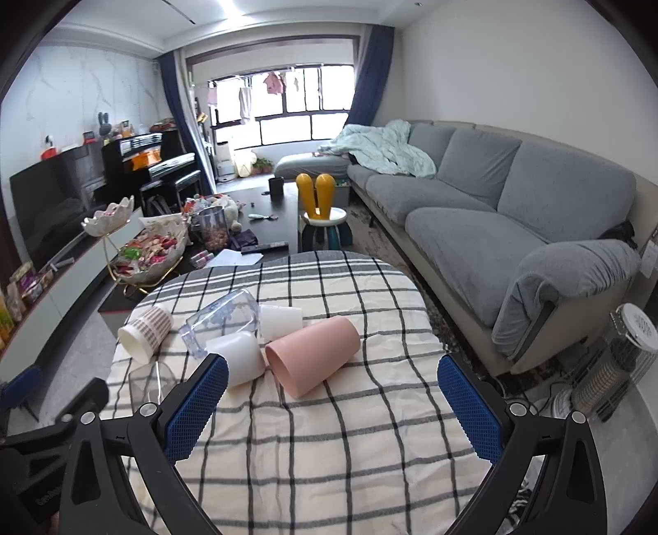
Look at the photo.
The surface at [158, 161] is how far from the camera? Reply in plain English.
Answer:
The distance between the camera and the surface at [158, 161] comes out to 6.2 feet.
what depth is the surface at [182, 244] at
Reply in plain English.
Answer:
From the viewpoint of this photo, the surface at [182, 244] is 2.2 feet away.
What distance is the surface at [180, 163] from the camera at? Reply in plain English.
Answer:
The depth of the surface at [180, 163] is 7.6 feet.
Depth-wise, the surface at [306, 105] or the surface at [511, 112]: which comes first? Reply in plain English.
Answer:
Depth-wise, of the surface at [306, 105] and the surface at [511, 112], the nearer is the surface at [511, 112].
